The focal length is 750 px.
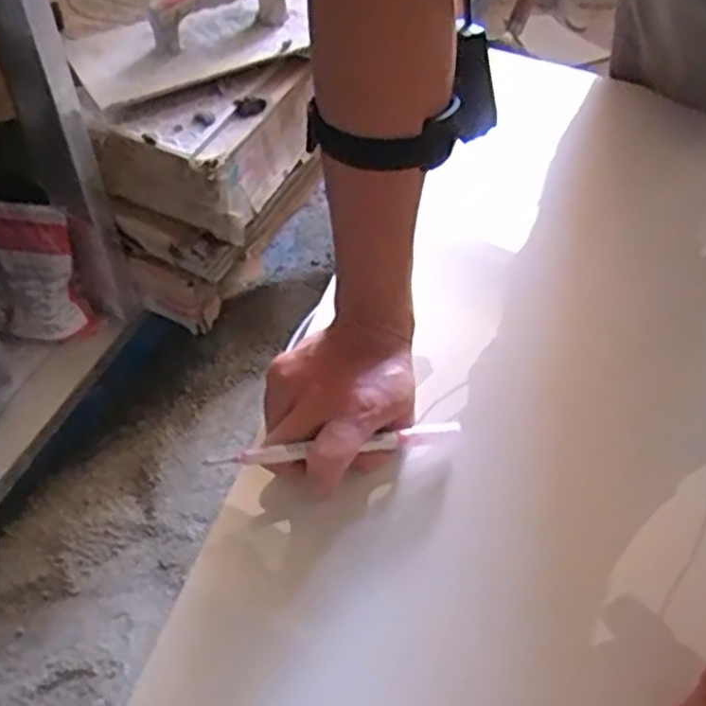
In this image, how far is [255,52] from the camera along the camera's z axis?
0.880 meters

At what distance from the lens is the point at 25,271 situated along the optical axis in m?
0.891

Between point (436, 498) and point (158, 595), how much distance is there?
19.19 inches

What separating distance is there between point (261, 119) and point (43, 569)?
57.8 centimetres

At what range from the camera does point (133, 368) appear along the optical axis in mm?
1109

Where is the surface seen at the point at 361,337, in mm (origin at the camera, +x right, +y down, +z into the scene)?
(6, -10, 486)

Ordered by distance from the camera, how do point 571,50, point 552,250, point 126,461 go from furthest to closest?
point 571,50 > point 126,461 > point 552,250

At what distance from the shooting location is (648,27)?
0.722m

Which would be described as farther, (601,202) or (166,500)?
(166,500)

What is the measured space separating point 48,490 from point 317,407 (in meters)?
0.639

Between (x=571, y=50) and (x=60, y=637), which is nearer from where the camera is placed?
(x=60, y=637)

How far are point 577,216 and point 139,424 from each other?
2.090 feet

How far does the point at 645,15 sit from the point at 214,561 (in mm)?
632

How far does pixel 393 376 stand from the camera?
48.7cm

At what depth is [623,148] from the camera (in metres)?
0.810

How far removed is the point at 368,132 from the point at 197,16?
0.573 meters

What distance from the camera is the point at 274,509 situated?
47.6cm

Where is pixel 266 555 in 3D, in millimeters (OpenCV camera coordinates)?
(-53, 125, 461)

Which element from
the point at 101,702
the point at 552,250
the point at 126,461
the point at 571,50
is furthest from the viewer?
the point at 571,50

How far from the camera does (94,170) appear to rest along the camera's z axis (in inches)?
32.34

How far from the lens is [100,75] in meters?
0.825

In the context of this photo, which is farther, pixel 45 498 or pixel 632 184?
pixel 45 498

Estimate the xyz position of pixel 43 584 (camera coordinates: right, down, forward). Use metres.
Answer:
(-0.357, 0.267, 0.862)
